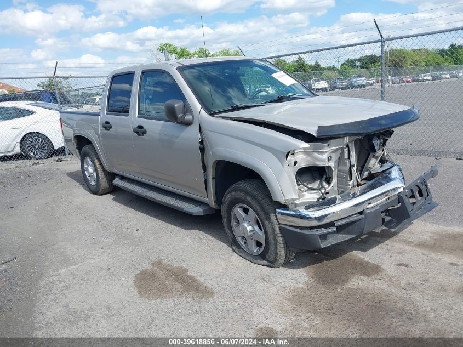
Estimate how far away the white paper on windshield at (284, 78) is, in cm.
559.8
